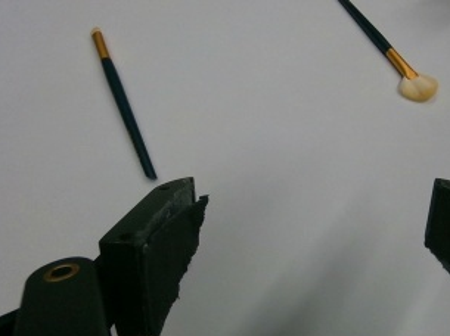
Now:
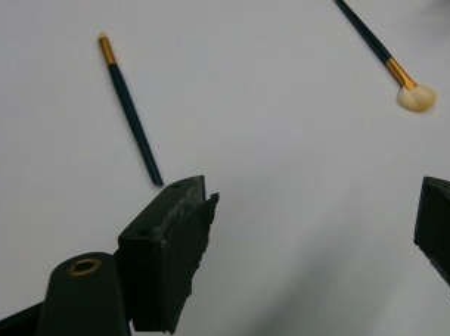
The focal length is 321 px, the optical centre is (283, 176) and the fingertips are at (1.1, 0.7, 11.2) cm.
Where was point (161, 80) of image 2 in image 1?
[156, 74]
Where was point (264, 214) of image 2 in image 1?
[261, 214]
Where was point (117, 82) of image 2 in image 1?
[110, 77]
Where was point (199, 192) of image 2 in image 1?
[188, 194]
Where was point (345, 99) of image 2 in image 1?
[345, 90]
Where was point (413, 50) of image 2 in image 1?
[413, 39]
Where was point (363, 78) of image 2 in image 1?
[363, 69]
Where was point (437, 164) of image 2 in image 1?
[441, 155]
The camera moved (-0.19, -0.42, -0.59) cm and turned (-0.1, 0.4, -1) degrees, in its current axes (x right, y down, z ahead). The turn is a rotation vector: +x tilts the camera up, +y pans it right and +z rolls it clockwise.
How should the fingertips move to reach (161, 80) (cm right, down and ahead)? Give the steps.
In image 1: (156, 74)
Lens distortion: small
With the camera's turn undone = (156, 74) rotated by (0.1, -0.4, 1) degrees = (155, 71)
Disparity in y = 71 - 80 = -9 px, too small to triangulate
Estimated depth ≈ 22.6 cm
Right of the camera = (x - centre x) · depth / focal length = (161 - 283) · 22.6 / 321 = -8.6 cm
Down from the camera = (y - centre y) · depth / focal length = (80 - 176) · 22.6 / 321 = -6.8 cm
Offset = (right, down, depth) - fingertips = (-8.6, -6.8, 22.6) - (1.1, 0.7, 11.2) = (-9.7, -7.5, 11.4) cm
Between the fingers? no
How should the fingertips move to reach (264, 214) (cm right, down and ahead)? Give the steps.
In image 1: (261, 214)
Lens distortion: small
With the camera's turn undone = (261, 214) rotated by (0.1, -0.4, 1) degrees = (258, 213)
Disparity in x = 258 - 264 = -6 px, too small to triangulate
Estimated depth ≈ 17.1 cm
Right of the camera = (x - centre x) · depth / focal length = (264 - 283) · 17.1 / 321 = -1.0 cm
Down from the camera = (y - centre y) · depth / focal length = (214 - 176) · 17.1 / 321 = 2.0 cm
Offset = (right, down, depth) - fingertips = (-1.0, 2.0, 17.1) - (1.1, 0.7, 11.2) = (-2.1, 1.3, 5.9) cm
Between the fingers? no
